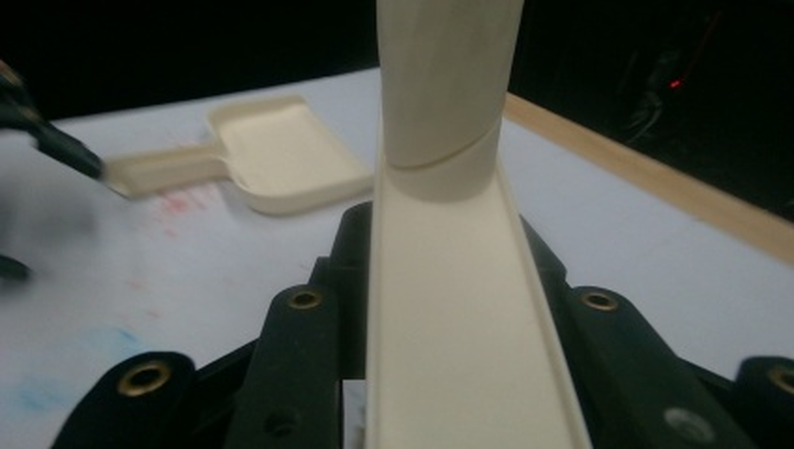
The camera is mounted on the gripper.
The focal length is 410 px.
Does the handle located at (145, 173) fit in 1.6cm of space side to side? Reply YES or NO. NO
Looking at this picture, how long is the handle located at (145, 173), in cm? 8.7cm
